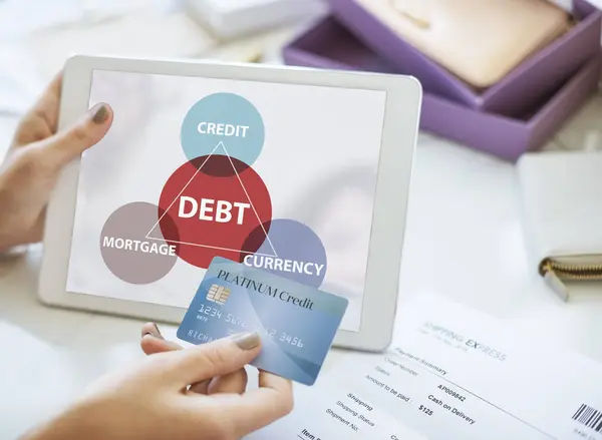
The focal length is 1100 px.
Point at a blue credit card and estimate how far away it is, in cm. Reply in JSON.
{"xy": [266, 313], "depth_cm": 65.1}
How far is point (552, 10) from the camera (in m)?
0.841
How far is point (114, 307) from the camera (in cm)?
71.0
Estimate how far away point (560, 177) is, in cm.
77.8
